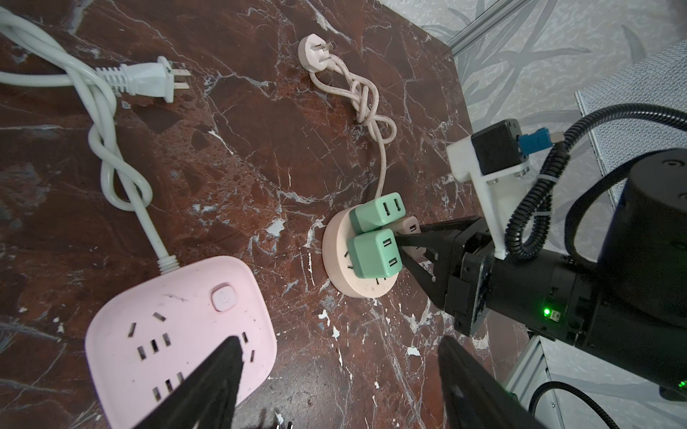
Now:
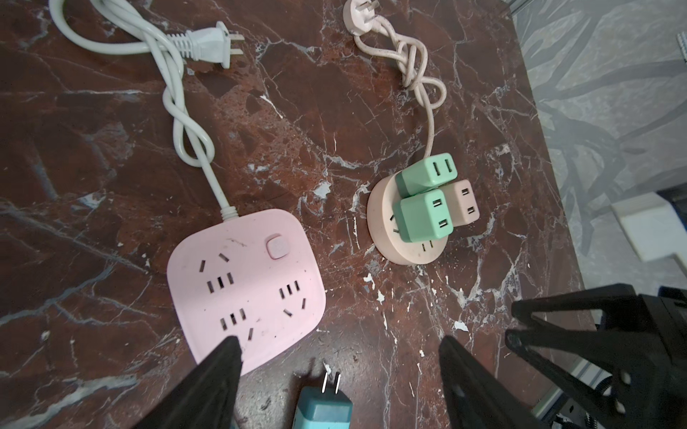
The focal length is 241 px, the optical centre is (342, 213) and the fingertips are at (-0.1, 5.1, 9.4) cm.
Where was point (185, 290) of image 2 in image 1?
[109, 360]
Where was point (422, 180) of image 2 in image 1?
[373, 219]
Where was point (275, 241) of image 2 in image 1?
[221, 292]
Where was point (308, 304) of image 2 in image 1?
[257, 355]
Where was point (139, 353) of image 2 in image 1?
out of view
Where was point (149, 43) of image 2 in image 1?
[72, 76]
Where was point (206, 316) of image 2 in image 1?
[135, 387]
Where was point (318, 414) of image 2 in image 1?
out of view
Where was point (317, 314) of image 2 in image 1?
[267, 365]
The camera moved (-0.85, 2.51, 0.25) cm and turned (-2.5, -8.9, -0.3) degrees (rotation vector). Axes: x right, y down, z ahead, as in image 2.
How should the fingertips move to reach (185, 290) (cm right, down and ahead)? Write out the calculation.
Same point in image 1: (109, 360)
Lens distortion: small
Corrected for the turn = (109, 360) rotated by (2.5, 8.9, 0.3) degrees = (176, 329)
Parallax in y = 329 − 290 = 39 px
Pixels from centre = 329 − 213 = 116 px
Depth = (focal length × move down − pixels from centre × move ahead) / parallax = (241 × 2.51 − 116 × 0.25) / 39 = (604.91 − 29) / 39 = 575.91 / 39 = 14.8 cm
Right of the camera ≈ -9.6 cm
Down from the camera ≈ 4.4 cm
Offset = (right, down, depth) − fingertips = (-9.6, 4.4, 14.8) − (-0.1, 5.1, 9.4) = (-9.5, -0.7, 5.4) cm
Between the fingers? no
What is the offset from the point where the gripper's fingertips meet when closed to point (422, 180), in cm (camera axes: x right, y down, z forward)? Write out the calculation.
Same point in image 1: (373, 219)
Lens distortion: small, but non-square pixels can throw off triangulation
Depth by eye ≈ 22.7 cm
Right of the camera ≈ 7.6 cm
Down from the camera ≈ -2.9 cm
Offset = (right, down, depth) − fingertips = (7.6, -2.9, 22.7) − (-0.1, 5.1, 9.4) = (7.7, -8.0, 13.3) cm
Between the fingers? no
